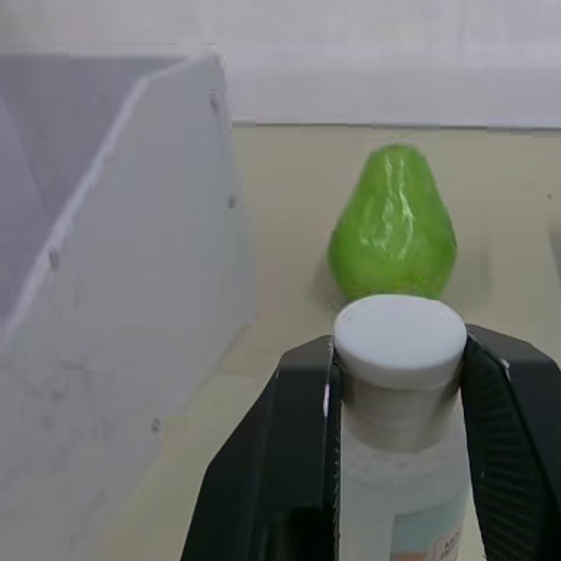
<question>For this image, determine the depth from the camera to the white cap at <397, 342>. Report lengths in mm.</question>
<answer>91</answer>
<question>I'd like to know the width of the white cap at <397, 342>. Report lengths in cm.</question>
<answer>2.1</answer>
